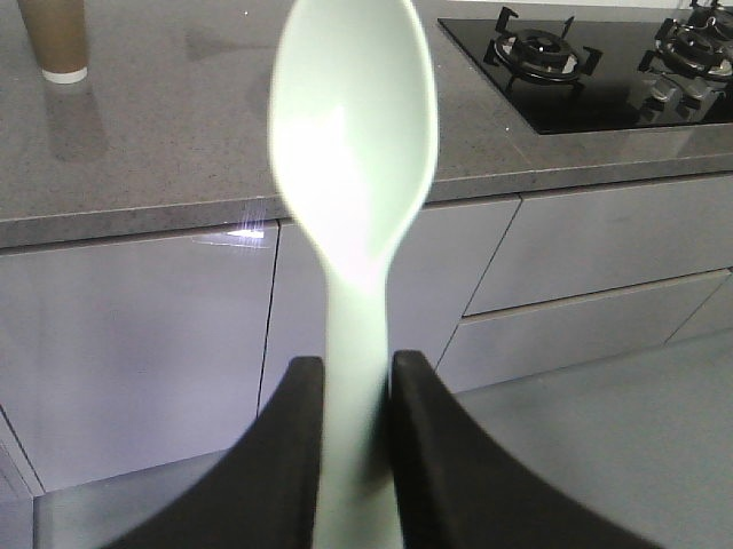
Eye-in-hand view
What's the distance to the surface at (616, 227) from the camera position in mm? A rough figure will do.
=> Somewhere near 1063 mm.
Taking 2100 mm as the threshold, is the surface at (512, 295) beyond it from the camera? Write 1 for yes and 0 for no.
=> 0
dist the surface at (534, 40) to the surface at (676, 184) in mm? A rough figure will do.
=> It comes to 391 mm.
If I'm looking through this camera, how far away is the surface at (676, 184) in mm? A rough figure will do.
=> I'd say 1015 mm.
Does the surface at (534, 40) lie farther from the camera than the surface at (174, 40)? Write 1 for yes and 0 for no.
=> 1
